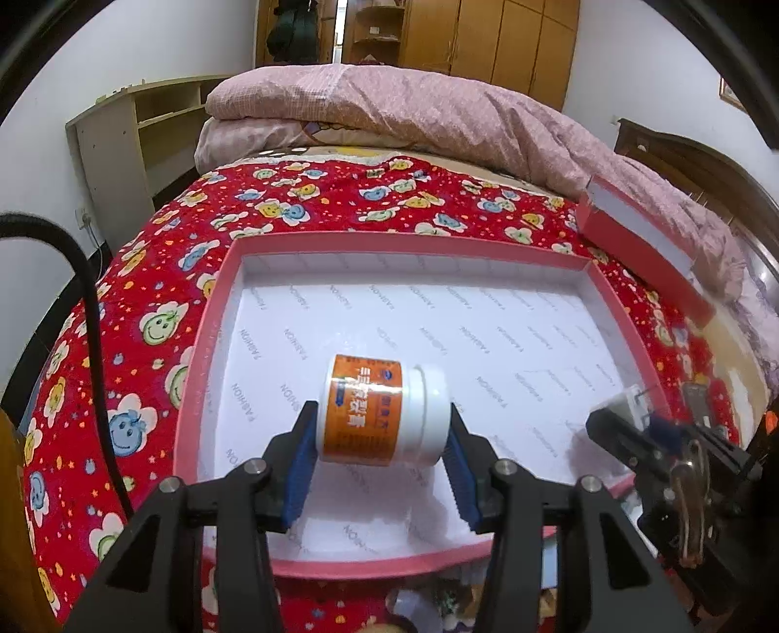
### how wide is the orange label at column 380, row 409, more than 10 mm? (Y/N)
Y

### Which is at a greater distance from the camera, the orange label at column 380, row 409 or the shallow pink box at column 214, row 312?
the shallow pink box

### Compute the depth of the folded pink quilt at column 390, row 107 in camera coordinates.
49.3 cm

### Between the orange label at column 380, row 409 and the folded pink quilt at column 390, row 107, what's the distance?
63.8 cm

